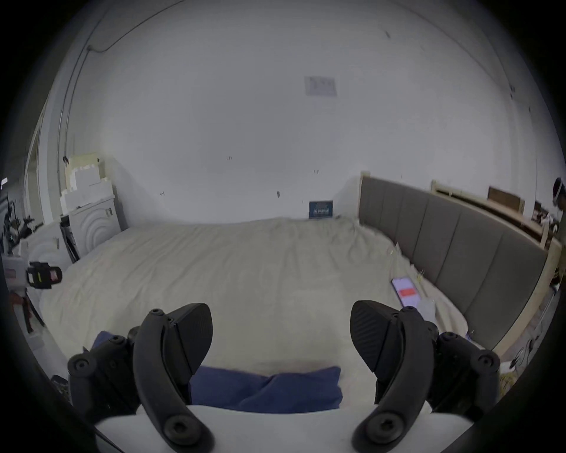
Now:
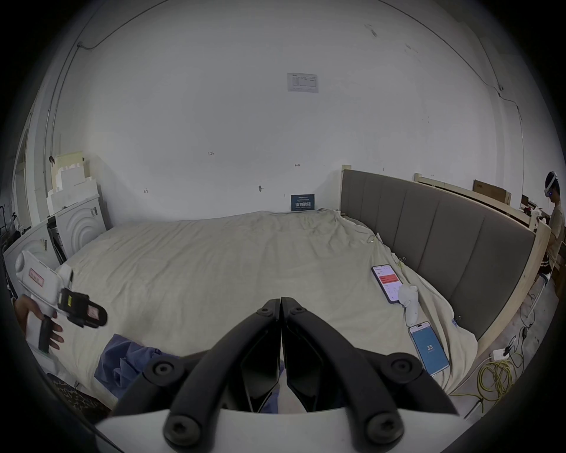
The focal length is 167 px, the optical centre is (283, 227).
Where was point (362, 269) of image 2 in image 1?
[382, 281]
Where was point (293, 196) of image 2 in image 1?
[311, 203]
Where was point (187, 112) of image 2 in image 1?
[204, 116]
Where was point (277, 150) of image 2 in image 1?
[296, 156]
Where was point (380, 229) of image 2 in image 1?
[400, 239]
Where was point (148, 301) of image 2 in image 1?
[166, 309]
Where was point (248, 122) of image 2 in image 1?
[267, 127]
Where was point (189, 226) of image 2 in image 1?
[206, 231]
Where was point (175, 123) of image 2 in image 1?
[192, 126]
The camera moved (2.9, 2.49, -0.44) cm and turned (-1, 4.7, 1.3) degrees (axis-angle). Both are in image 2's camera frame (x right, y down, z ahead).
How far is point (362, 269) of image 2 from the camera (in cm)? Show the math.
Same point in image 1: (382, 281)
Lens distortion: too large to triangulate
Estimated depth ≈ 52.6 cm
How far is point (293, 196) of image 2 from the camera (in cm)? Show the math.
Same point in image 1: (311, 203)
Lens distortion: small
With the camera's turn undone = (311, 203) rotated by (1, -4.7, -1.3) degrees = (297, 200)
Parallax in x = 297 − 293 = 4 px, too small to triangulate
Estimated depth ≈ 121.7 cm
